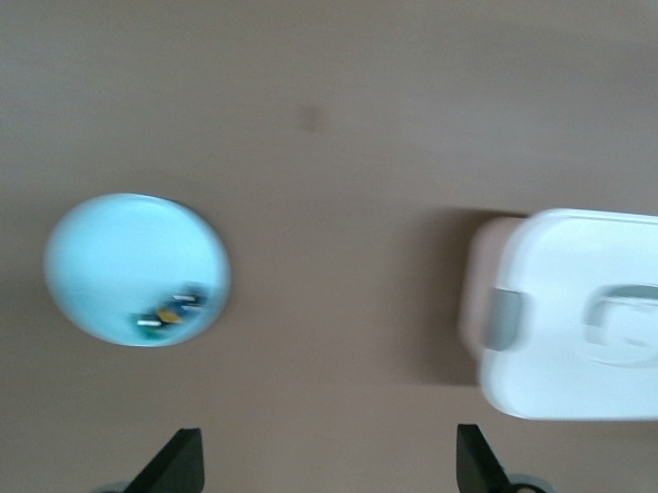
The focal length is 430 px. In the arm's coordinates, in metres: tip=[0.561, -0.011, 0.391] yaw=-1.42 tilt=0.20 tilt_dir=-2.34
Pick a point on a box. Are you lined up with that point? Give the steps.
Box: at (607, 329)
Going straight down, the gripper lands at: (312, 244)
Error right in the image ≈ 0.313 m
Error up in the image ≈ -0.082 m
Image right, in the arm's axes = (cos(yaw), sin(yaw)) = (cos(-1.42), sin(-1.42)) = (0.150, -0.989)
Image up, in the arm's axes = (-sin(yaw), cos(yaw)) = (0.989, 0.150)
Move = error right × image right + error up × image up = 0.313 × (0.150, -0.989) + (-0.082) × (0.989, 0.150) = (-0.034, -0.322) m
Goal = tip + move = (0.561, -0.011) + (-0.034, -0.322) = (0.527, -0.333) m
Distance to move = √((-0.034)² + (-0.322)²) = 0.324 m
Lined up (within 0.02 m)? 0.324 ≥ 0.02, so no
